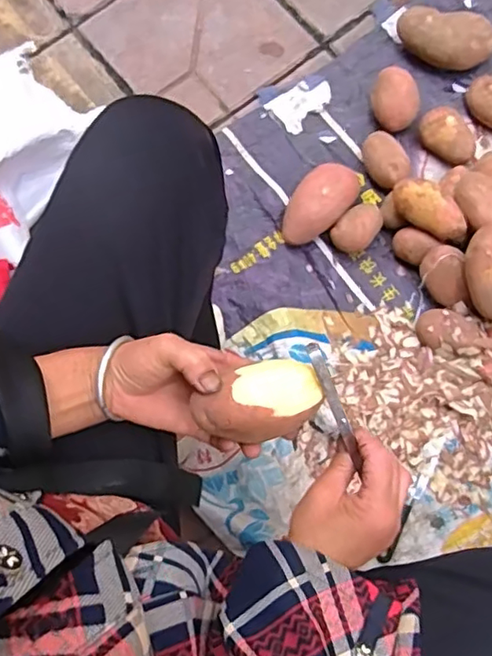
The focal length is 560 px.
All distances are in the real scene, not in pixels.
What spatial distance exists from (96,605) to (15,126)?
2.585 ft

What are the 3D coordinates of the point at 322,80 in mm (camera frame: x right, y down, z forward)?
(126, -397, 933)

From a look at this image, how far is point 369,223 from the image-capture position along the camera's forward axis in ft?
2.685

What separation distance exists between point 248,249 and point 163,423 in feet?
1.518

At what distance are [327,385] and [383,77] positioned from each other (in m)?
0.633

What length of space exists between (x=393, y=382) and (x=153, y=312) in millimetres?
449

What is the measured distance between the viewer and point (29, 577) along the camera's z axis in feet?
0.786

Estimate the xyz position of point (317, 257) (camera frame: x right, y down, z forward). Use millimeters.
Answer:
(111, -106, 862)

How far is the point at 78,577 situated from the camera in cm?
27.0

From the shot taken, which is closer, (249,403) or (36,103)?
(249,403)

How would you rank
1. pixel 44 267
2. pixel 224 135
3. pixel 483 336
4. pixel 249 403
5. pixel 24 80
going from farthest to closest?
pixel 224 135
pixel 24 80
pixel 483 336
pixel 44 267
pixel 249 403

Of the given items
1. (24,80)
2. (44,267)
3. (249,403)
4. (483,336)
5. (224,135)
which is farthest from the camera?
(224,135)

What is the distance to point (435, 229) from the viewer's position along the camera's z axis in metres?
0.781

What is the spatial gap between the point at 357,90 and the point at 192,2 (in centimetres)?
32.3

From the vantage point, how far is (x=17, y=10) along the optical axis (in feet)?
3.409

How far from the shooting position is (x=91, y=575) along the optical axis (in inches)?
10.77

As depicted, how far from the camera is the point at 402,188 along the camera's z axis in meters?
0.785

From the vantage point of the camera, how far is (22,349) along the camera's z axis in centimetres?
44.2

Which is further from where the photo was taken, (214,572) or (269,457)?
(269,457)

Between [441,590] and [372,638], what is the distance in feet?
0.260

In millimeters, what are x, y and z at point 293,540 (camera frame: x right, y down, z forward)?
(36, 159, 407)

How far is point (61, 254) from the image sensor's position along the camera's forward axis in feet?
1.555

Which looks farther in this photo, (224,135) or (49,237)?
(224,135)
